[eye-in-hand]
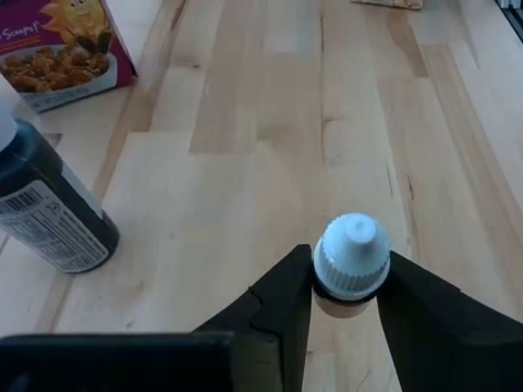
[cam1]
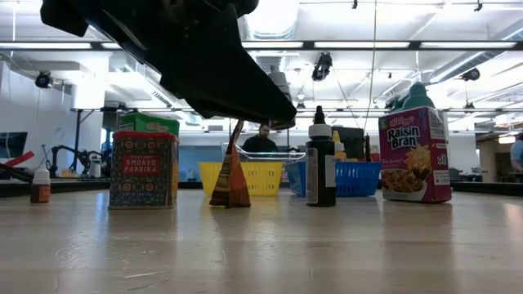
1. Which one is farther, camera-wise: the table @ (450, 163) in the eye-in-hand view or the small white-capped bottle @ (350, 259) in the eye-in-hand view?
the table
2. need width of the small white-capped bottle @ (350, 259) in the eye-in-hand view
around 1.8 cm
